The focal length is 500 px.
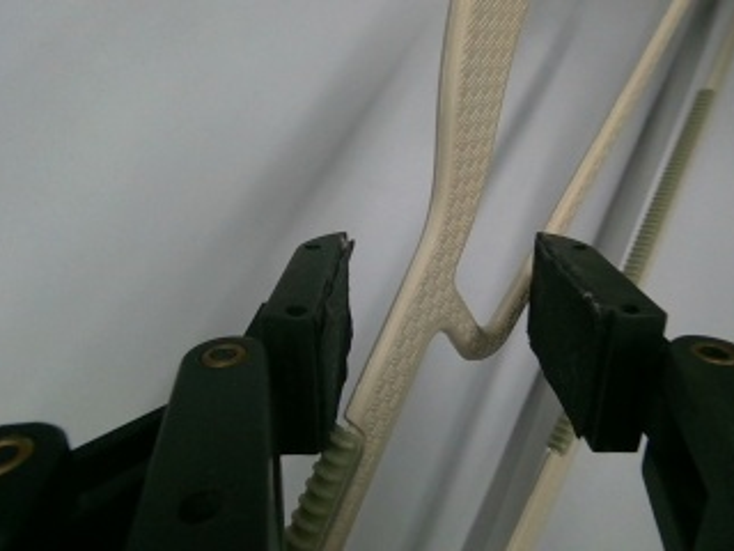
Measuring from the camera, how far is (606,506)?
5.55 inches

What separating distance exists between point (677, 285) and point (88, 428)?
19.2 centimetres

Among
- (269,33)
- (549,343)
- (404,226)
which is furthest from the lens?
(269,33)

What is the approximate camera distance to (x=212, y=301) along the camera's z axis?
14.9cm

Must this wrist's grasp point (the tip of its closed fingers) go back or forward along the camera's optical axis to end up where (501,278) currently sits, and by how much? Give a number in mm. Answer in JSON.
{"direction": "forward", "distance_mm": 57}

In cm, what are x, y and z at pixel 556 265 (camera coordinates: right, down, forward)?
(3.7, -0.2, 9.3)

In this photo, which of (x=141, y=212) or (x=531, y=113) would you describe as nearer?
(x=141, y=212)

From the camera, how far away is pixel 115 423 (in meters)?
0.13

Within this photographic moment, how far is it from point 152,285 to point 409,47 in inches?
5.16

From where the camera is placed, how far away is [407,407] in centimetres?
14.5

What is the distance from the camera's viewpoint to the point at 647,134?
198 mm

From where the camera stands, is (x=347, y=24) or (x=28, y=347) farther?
(x=347, y=24)

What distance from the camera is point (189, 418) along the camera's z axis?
0.205ft

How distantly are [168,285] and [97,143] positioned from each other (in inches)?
2.12

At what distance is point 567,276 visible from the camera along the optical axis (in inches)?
3.48

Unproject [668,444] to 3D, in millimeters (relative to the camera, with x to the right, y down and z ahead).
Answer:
(45, 25, 69)

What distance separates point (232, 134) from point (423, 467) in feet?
0.40

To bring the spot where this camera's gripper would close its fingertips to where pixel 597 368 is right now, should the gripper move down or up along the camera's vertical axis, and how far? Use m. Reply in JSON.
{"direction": "down", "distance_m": 0.020}

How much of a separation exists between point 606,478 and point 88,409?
0.481 ft

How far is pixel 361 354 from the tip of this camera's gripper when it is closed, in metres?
0.05

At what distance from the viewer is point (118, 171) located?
161mm

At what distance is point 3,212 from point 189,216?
0.164 feet

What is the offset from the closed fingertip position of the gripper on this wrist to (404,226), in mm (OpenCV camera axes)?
(-1, -12, 60)

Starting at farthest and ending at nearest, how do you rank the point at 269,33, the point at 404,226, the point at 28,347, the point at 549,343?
the point at 269,33 → the point at 404,226 → the point at 28,347 → the point at 549,343

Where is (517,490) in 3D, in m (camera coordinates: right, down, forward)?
(0.043, 0.062, 0.140)

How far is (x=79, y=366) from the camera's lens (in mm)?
138

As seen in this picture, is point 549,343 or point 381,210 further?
point 381,210
